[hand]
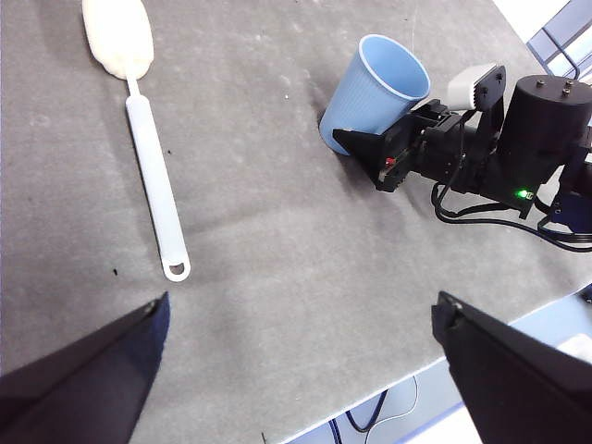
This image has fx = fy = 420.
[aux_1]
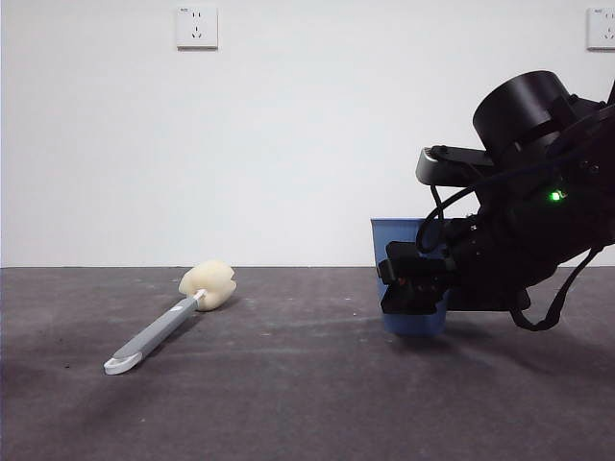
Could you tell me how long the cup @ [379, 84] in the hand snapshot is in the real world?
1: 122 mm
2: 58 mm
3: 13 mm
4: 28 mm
1
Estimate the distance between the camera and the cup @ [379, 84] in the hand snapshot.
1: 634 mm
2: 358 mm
2
